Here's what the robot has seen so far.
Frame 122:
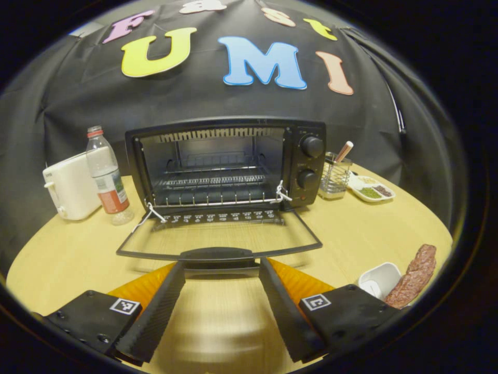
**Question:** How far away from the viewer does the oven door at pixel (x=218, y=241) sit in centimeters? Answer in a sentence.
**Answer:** Looking through the camera, the oven door at pixel (x=218, y=241) is about 26.0cm away.

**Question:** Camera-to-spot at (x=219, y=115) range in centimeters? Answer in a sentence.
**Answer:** Seen from the camera, the spot at (x=219, y=115) lies at a depth of 55.2cm.

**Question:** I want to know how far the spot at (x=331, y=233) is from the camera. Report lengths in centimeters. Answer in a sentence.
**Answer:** The spot at (x=331, y=233) has a depth from the camera of 27.3cm.

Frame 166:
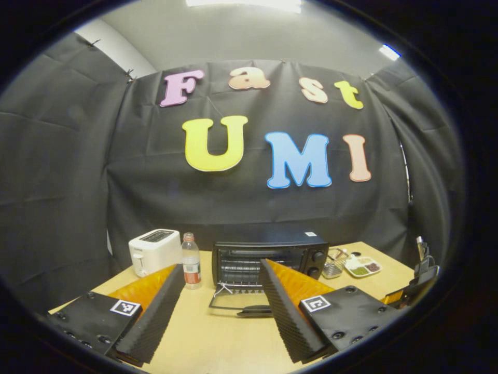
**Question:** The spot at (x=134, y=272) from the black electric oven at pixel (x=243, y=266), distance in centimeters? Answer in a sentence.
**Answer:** The 3D distance between the spot at (x=134, y=272) and the black electric oven at pixel (x=243, y=266) comes to 45.3cm.

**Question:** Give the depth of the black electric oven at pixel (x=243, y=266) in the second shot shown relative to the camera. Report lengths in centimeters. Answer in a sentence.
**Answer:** The range from the camera to the black electric oven at pixel (x=243, y=266) in the second shot shown is 55.9cm.

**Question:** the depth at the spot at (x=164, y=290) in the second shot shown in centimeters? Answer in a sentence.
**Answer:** The spot at (x=164, y=290) in the second shot shown is at a depth of 7.9cm.

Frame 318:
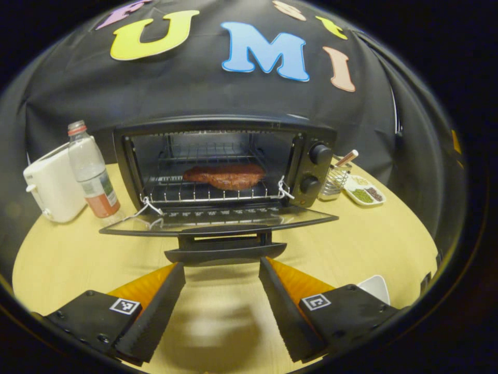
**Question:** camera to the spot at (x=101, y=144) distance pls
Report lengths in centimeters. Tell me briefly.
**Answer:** The camera is separated from the spot at (x=101, y=144) by 42.0cm.

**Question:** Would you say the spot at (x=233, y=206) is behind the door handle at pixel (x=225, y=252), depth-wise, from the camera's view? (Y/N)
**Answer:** Y

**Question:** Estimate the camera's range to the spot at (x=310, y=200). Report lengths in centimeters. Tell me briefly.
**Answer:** From the lens, the spot at (x=310, y=200) is about 33.3cm away.

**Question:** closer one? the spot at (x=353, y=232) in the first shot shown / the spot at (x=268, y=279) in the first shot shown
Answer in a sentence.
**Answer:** When the spot at (x=353, y=232) in the first shot shown and the spot at (x=268, y=279) in the first shot shown are compared by distance to the camera, the closer is the spot at (x=268, y=279) in the first shot shown.

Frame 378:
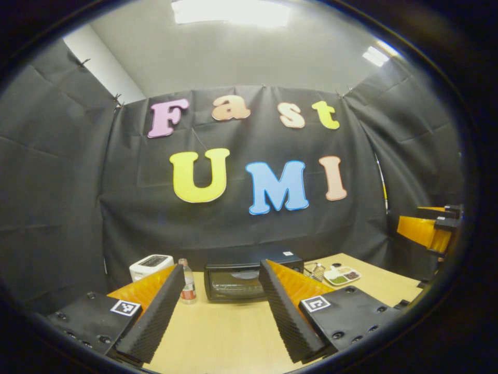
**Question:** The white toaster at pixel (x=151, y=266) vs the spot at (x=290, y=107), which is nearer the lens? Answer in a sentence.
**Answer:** Of the two, the white toaster at pixel (x=151, y=266) and the spot at (x=290, y=107), the one nearest the camera is the white toaster at pixel (x=151, y=266).

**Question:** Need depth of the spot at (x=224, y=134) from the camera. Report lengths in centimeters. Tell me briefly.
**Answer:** The spot at (x=224, y=134) sits 99.3cm from the camera.

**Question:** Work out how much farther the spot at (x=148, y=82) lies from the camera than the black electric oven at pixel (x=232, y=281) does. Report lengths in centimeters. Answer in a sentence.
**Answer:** The spot at (x=148, y=82) is farther from the camera than the black electric oven at pixel (x=232, y=281) by 107.0cm.

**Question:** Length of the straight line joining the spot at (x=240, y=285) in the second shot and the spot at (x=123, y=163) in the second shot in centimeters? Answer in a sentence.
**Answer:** The spot at (x=123, y=163) in the second shot lies at a distance from the spot at (x=240, y=285) in the second shot of about 93.7cm.

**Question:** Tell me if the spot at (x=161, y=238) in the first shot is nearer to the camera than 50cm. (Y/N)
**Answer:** Y

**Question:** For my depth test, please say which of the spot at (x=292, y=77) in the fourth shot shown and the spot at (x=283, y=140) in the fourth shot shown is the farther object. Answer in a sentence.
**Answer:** Of the spot at (x=292, y=77) in the fourth shot shown and the spot at (x=283, y=140) in the fourth shot shown, the one sitting further away is the spot at (x=292, y=77) in the fourth shot shown.

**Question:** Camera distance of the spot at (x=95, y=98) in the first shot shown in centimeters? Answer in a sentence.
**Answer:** Relative to the camera, the spot at (x=95, y=98) in the first shot shown sits at a depth of 36.2cm.

